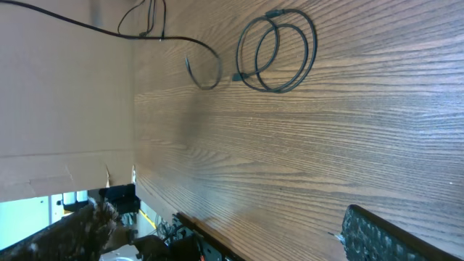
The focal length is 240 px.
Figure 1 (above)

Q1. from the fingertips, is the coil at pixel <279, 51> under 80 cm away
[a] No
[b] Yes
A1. [b]

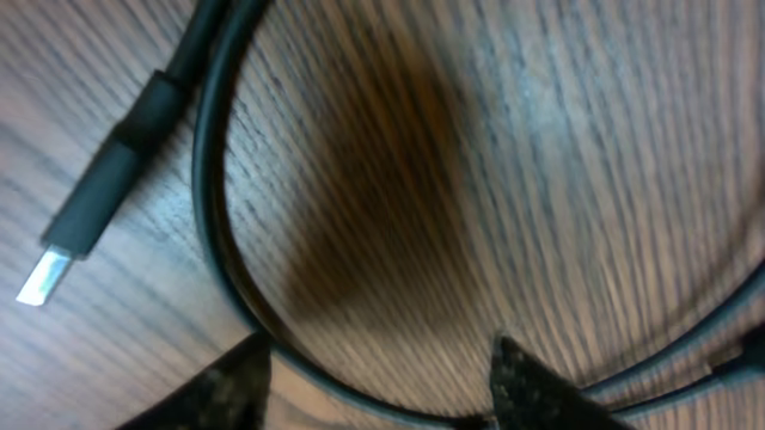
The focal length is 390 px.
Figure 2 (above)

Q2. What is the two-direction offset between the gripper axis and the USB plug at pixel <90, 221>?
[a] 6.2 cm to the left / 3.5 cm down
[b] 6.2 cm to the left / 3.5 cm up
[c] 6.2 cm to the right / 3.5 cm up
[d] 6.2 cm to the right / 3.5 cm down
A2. [b]

